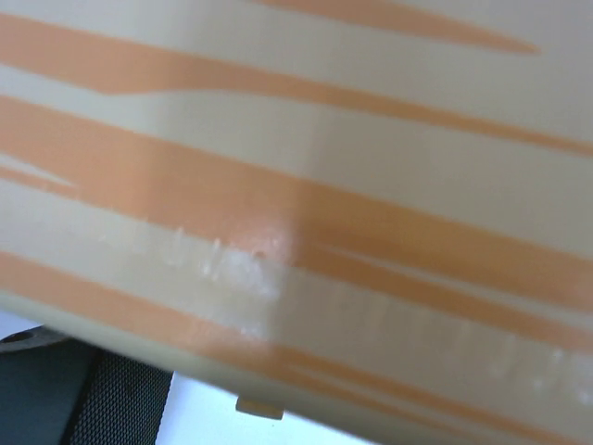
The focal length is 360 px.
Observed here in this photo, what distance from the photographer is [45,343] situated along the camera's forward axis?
71 mm

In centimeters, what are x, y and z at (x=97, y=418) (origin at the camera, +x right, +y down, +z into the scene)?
(-4.6, 4.4, 8.1)

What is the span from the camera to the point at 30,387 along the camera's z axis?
61 millimetres

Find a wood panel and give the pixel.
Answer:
(296, 185)

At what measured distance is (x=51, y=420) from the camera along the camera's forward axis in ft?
0.223

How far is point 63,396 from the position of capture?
6.9 cm

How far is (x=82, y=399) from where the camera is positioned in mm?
75

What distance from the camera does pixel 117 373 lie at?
8.9cm

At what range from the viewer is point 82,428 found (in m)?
0.076

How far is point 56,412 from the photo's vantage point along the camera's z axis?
2.69 inches
